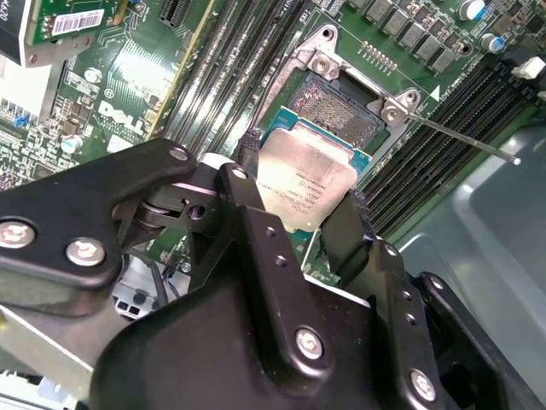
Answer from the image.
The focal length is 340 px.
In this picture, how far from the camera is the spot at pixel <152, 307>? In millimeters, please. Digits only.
285

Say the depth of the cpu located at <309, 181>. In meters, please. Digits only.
0.144

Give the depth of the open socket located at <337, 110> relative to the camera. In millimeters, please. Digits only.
183

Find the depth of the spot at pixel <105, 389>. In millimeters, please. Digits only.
49

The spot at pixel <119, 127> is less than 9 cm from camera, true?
no

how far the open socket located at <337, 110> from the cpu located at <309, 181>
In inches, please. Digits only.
2.4

